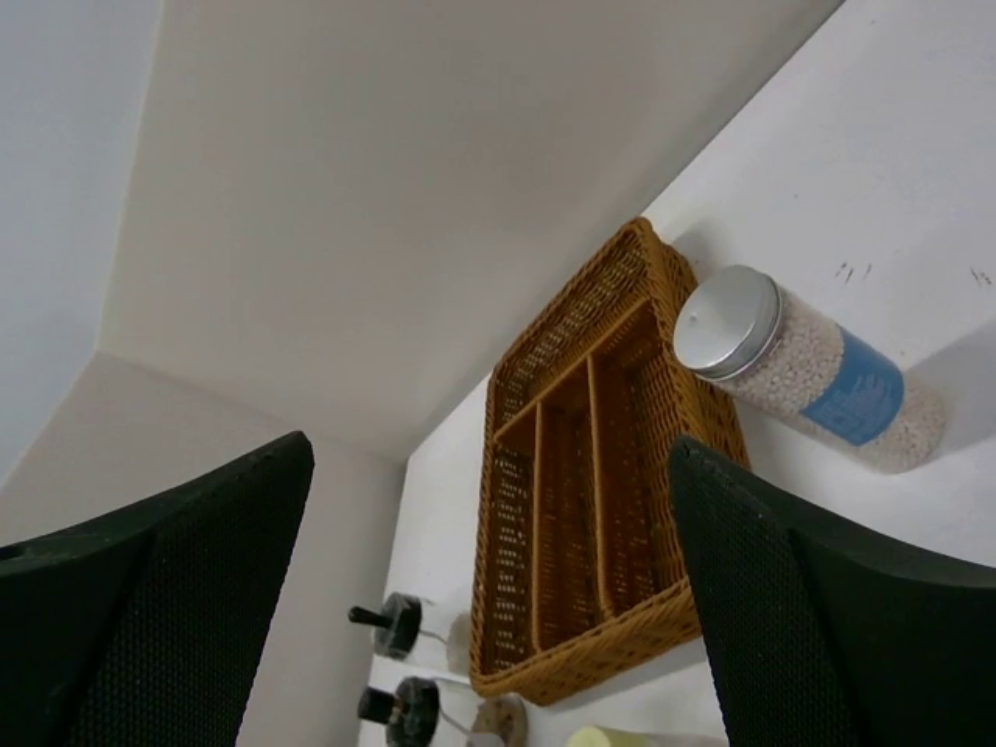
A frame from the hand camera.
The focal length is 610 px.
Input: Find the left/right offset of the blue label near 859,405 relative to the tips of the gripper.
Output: 17.8cm to the right.
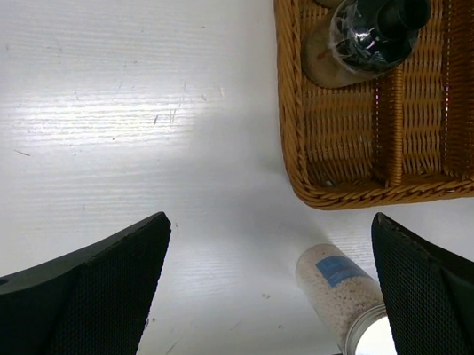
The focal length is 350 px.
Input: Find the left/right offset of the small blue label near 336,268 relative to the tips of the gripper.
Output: 5.5cm to the right.
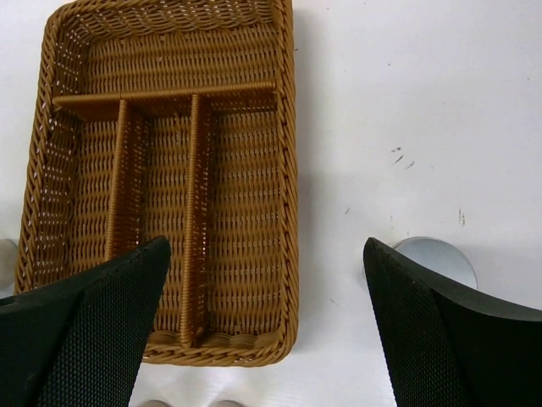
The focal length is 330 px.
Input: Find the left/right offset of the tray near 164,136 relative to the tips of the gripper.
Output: 13.3cm to the left.
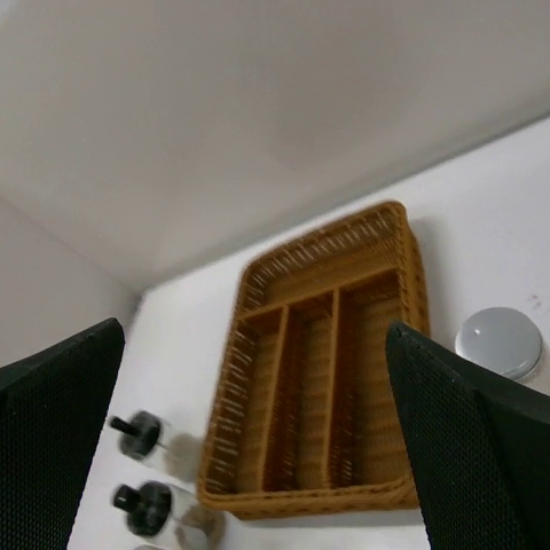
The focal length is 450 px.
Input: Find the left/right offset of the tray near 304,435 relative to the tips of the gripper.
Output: 4.7cm to the right.
